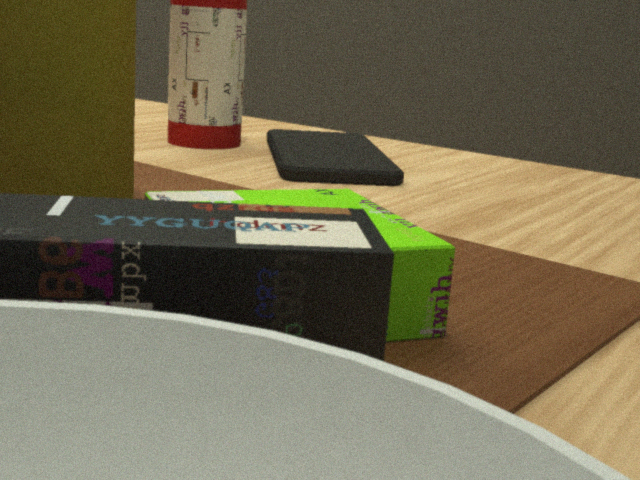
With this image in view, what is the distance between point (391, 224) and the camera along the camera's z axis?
0.26 meters

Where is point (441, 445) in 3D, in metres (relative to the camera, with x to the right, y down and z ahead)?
(0.017, 0.029, 0.122)

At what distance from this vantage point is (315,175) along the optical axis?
18.21 inches

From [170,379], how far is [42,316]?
0.03 meters

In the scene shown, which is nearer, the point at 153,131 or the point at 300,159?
the point at 300,159

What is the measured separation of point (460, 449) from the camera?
0.12 metres

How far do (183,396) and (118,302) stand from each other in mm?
42

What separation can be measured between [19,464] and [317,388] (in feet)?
0.16

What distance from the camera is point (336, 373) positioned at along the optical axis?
135mm

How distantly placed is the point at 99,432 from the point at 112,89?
22.0cm

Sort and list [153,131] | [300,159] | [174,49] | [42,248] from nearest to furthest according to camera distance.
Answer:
[42,248] < [300,159] < [174,49] < [153,131]

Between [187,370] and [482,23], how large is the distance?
3410mm

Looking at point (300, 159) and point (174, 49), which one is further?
point (174, 49)

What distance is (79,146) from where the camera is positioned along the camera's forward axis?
32.8 centimetres

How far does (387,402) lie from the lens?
129 mm

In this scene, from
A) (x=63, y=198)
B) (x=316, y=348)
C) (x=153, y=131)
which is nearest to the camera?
(x=316, y=348)

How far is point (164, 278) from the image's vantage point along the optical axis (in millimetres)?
176

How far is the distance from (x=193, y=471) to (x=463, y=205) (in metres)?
0.32

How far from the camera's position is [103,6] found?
32.3 centimetres

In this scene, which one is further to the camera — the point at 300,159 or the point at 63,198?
the point at 300,159

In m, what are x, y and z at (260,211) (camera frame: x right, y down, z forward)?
(-0.014, -0.007, 0.204)

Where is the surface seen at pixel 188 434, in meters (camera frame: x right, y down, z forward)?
(-0.021, 0.031, 0.137)

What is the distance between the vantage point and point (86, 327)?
14.6 cm
